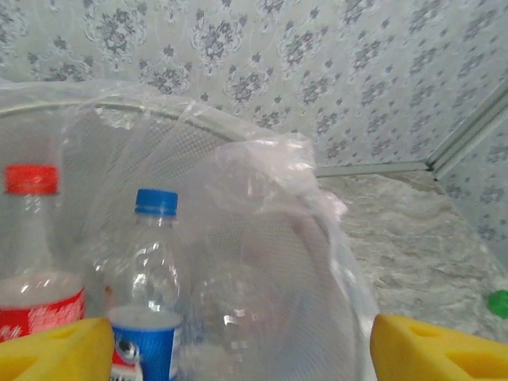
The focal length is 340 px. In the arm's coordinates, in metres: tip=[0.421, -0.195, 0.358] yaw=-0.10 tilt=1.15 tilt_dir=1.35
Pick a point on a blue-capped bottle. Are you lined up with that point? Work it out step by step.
Blue-capped bottle: pixel (147, 328)
Going straight down, the gripper lands: below the picture
Error right in the picture ≈ -0.025 m
Error up in the picture ≈ 0.050 m
Picture right, in the arm's axes = (cos(yaw), sin(yaw)) = (cos(-0.10), sin(-0.10)) = (0.995, -0.100)
Picture up, in the arm's axes = (-sin(yaw), cos(yaw)) = (0.100, 0.995)
Move = error right × picture right + error up × picture up = -0.025 × (0.995, -0.100) + 0.050 × (0.100, 0.995) = (-0.020, 0.052) m
Target = tip + move = (0.421, -0.195) + (-0.020, 0.052) = (0.401, -0.143) m
Length of the move = √((-0.020)² + 0.052²) = 0.056 m
Lined up (within 0.02 m)? 0.056 ≥ 0.02, so no
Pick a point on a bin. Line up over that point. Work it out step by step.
Bin: pixel (128, 108)
Going straight down, the gripper lands: below the picture
Error right in the picture ≈ -0.062 m
Error up in the picture ≈ 0.153 m
Picture right, in the arm's axes = (cos(yaw), sin(yaw)) = (cos(-0.10), sin(-0.10)) = (0.995, -0.100)
Picture up, in the arm's axes = (-sin(yaw), cos(yaw)) = (0.100, 0.995)
Move = error right × picture right + error up × picture up = -0.062 × (0.995, -0.100) + 0.153 × (0.100, 0.995) = (-0.046, 0.158) m
Target = tip + move = (0.421, -0.195) + (-0.046, 0.158) = (0.375, -0.037) m
Length of the move = √((-0.046)² + 0.158²) = 0.165 m
Lined up already (within 0.02 m)? 0.165 ≥ 0.02, so no
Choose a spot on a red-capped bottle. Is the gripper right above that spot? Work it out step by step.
Red-capped bottle: pixel (30, 251)
Going straight down, the gripper lands: below the picture
Error right in the picture ≈ -0.109 m
Error up in the picture ≈ 0.086 m
Picture right, in the arm's axes = (cos(yaw), sin(yaw)) = (cos(-0.10), sin(-0.10)) = (0.995, -0.100)
Picture up, in the arm's axes = (-sin(yaw), cos(yaw)) = (0.100, 0.995)
Move = error right × picture right + error up × picture up = -0.109 × (0.995, -0.100) + 0.086 × (0.100, 0.995) = (-0.100, 0.096) m
Target = tip + move = (0.421, -0.195) + (-0.100, 0.096) = (0.321, -0.099) m
Length of the move = √((-0.100)² + 0.096²) = 0.139 m
Lined up (within 0.02 m)? 0.139 ≥ 0.02, so no
